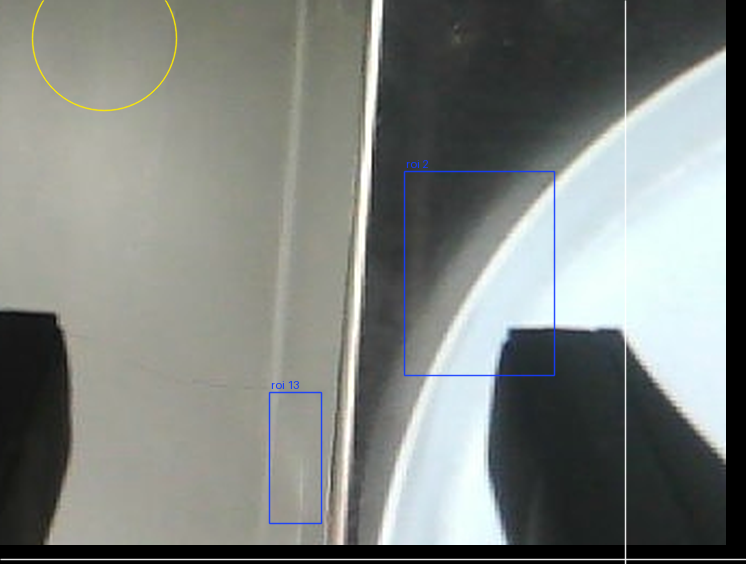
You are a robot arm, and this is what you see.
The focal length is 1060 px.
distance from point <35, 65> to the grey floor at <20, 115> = 49 mm
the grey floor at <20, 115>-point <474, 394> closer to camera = point <474, 394>
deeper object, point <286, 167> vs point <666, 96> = point <286, 167>
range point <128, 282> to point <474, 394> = 843 mm
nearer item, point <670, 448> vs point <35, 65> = point <670, 448>
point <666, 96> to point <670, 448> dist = 70 mm
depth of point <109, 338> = 972 mm
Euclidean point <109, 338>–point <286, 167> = 224 mm
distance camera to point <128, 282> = 972 mm
